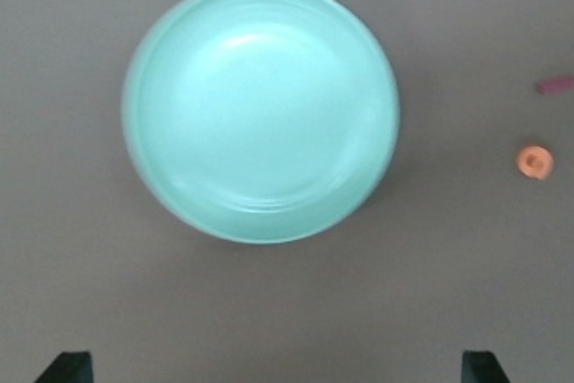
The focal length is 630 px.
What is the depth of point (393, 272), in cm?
51.5
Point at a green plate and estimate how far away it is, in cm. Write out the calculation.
Location: (261, 105)
Endpoints: (123, 111), (397, 111)
Size in pixels = 397 - 123 = 274 px
True size: about 20.3 cm
Depth = focal length * true size / size in pixels = 630 * 20.3 / 274 = 46.7 cm
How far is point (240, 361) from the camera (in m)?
0.526
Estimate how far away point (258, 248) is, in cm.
50.6
